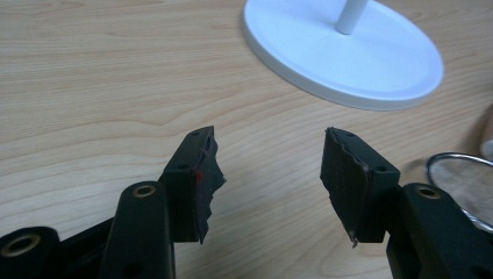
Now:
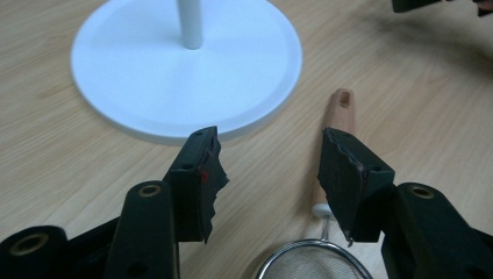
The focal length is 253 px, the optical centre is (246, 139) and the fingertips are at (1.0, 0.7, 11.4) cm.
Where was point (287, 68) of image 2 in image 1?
[426, 76]
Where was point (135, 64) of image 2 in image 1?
[293, 28]
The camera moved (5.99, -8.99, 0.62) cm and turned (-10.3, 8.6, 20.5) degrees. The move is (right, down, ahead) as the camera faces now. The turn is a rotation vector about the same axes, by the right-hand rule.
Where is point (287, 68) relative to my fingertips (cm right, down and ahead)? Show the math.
Match in image 1: (426, 76)
Lens distortion: small
Corrected for the turn = (426, 76) rotated by (10.3, -8.6, -20.5) degrees = (346, -21)
Parallax in y = -21 - 68 = -89 px
Pixels from centre = -21 - 139 = -160 px
Depth = (focal length × move down - pixels from centre × move ahead) / parallax = (253 × (-8.99) - (-160) × 0.62) / (-89) = (-2274.47 - (-99.2)) / (-89) = -2175.27 / (-89) = 24.4 cm
Right of the camera = (x - centre x) × depth / focal length = (287 - 246) × 24.4 / 253 = 4.0 cm
Down from the camera = (y - centre y) × depth / focal length = (68 - 139) × 24.4 / 253 = -6.8 cm
Offset = (right, down, depth) - fingertips = (4.0, -6.8, 24.4) - (1.0, 0.7, 11.4) = (3.0, -7.5, 13.0) cm
Between the fingers? no
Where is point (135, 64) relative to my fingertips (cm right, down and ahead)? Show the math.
Match in image 1: (293, 28)
Lens distortion: small
Corrected for the turn = (293, 28) rotated by (10.3, -8.6, -20.5) degrees = (204, -34)
Parallax in y = -34 - 64 = -98 px
Pixels from centre = -34 - 139 = -173 px
Depth = (focal length × move down - pixels from centre × move ahead) / parallax = (253 × (-8.99) - (-173) × 0.62) / (-98) = (-2274.47 - (-107.26)) / (-98) = -2167.21 / (-98) = 22.1 cm
Right of the camera = (x - centre x) × depth / focal length = (135 - 246) × 22.1 / 253 = -9.7 cm
Down from the camera = (y - centre y) × depth / focal length = (64 - 139) × 22.1 / 253 = -6.6 cm
Offset = (right, down, depth) - fingertips = (-9.7, -6.6, 22.1) - (1.0, 0.7, 11.4) = (-10.7, -7.3, 10.7) cm
Between the fingers? no
